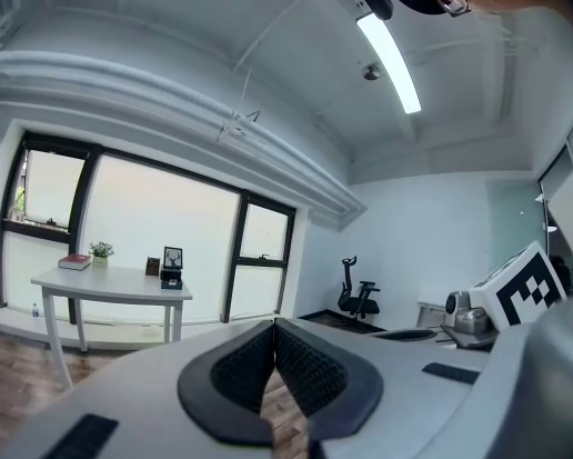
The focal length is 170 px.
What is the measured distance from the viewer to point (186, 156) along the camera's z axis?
4.260 ft

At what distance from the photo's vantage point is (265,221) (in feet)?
7.520

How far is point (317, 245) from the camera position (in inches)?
104.36

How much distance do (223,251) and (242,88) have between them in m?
1.921

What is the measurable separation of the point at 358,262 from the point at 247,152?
2.410m

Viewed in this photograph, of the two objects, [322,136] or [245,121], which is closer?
[245,121]

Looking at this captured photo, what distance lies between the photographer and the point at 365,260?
267.1 centimetres

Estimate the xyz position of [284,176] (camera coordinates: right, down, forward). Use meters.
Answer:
(-0.016, -0.682, 2.098)

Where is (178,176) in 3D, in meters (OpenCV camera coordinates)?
(-1.134, -0.583, 1.534)

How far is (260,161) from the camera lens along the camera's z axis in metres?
1.766

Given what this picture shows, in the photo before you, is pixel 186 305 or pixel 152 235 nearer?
pixel 152 235

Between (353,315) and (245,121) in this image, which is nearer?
(245,121)

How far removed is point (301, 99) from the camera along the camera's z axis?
7.043 feet

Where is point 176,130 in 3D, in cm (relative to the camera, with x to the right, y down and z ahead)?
(-97.1, -91.1, 121.0)

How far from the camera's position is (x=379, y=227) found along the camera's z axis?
2619 millimetres

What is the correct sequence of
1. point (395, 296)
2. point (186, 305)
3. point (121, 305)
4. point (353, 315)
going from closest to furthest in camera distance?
point (121, 305)
point (186, 305)
point (395, 296)
point (353, 315)

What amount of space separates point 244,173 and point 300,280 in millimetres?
1593

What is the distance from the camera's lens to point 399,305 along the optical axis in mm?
2131

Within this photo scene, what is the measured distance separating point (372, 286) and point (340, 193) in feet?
4.990

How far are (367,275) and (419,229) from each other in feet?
3.525

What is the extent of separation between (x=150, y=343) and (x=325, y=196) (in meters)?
2.780

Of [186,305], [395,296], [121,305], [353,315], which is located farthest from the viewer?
[353,315]

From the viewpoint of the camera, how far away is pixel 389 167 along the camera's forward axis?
2632 mm
